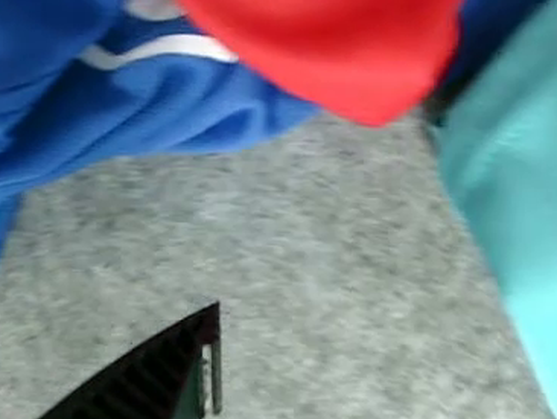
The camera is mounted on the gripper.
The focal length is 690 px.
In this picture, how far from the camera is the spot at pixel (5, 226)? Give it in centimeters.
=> Estimated at 17.5 centimeters.
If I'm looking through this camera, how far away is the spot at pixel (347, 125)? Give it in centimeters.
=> I'd estimate 17.9 centimeters.
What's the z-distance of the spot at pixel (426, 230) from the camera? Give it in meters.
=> 0.185 meters, roughly.
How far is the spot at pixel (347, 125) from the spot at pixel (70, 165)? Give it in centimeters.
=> Around 7.0 centimeters.
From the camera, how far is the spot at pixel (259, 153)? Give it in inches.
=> Estimated at 7.1 inches.
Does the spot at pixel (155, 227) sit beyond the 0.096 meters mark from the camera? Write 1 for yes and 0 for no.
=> 1
